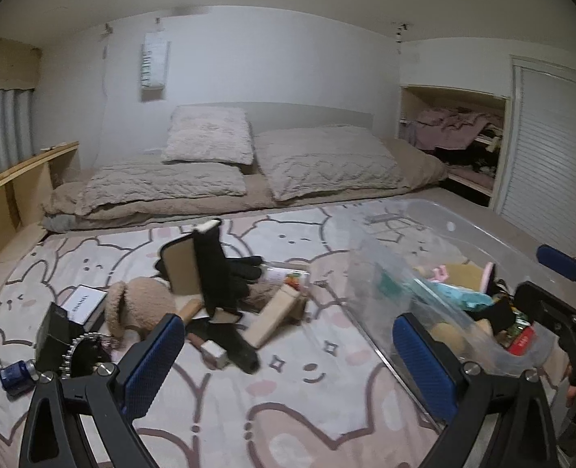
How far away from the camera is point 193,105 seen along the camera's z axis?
1.05 meters

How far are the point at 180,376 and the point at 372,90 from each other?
1664mm

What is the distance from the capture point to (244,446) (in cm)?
23.0

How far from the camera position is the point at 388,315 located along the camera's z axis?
0.34 metres

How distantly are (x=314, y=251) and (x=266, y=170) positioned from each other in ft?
1.65

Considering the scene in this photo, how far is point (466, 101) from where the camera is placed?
1.10m

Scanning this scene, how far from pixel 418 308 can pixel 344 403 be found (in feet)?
0.57

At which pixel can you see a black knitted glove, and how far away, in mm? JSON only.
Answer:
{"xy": [224, 279], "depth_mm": 414}

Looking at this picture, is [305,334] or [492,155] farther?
[492,155]

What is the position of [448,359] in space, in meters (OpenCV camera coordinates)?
(0.057, 0.043, 0.066)

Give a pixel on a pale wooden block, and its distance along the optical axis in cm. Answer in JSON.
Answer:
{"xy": [277, 319], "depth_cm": 40.7}

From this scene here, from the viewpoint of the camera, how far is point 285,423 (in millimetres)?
267

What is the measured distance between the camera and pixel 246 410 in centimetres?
28.2

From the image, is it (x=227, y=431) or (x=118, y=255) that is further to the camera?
(x=118, y=255)

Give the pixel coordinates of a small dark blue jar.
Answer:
(15, 374)

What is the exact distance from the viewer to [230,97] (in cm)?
110.1

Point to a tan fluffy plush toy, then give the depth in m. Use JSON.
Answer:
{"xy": [143, 303], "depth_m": 0.365}

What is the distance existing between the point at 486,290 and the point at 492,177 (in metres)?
1.16

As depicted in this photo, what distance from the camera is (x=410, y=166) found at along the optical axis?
1.17m

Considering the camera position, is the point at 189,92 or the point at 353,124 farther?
the point at 353,124

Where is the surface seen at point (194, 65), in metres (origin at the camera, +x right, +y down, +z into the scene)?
(-0.449, -0.827, 0.955)
